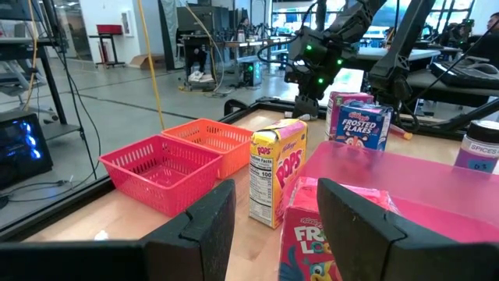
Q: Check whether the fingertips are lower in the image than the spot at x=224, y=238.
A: No.
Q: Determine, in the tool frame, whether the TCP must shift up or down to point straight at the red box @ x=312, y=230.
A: Go down.
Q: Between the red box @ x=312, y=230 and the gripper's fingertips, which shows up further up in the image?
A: In the image, the gripper's fingertips appear further up.
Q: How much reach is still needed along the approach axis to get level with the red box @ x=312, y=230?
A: The red box @ x=312, y=230 is 4.7 centimetres ahead.
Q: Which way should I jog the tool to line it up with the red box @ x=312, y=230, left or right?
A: Right, that's it.
